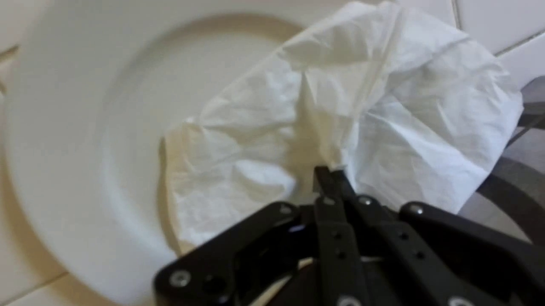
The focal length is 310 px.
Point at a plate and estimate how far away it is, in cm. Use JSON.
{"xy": [55, 140], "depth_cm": 15.2}
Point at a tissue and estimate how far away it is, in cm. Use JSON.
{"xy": [246, 123], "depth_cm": 16.0}
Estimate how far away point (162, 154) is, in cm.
16.8
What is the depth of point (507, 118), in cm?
16.6
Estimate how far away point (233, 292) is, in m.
0.088
